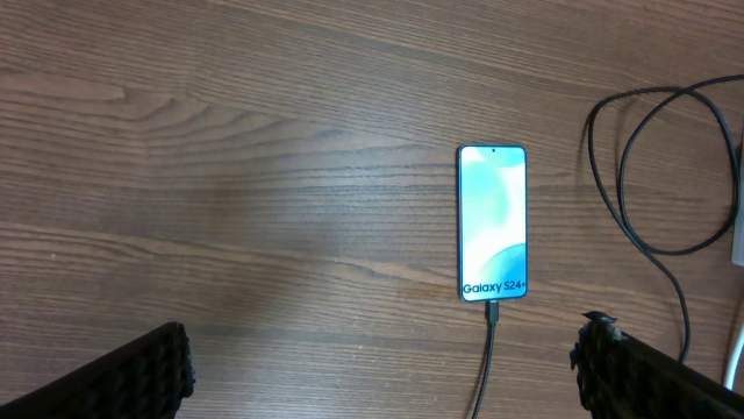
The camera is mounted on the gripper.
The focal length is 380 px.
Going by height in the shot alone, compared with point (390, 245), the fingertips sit lower.
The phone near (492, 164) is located 32.3 cm from the end effector's fingertips.
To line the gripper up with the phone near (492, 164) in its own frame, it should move 12.1 cm to the right and 5.5 cm down.
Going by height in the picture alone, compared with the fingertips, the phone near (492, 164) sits higher.
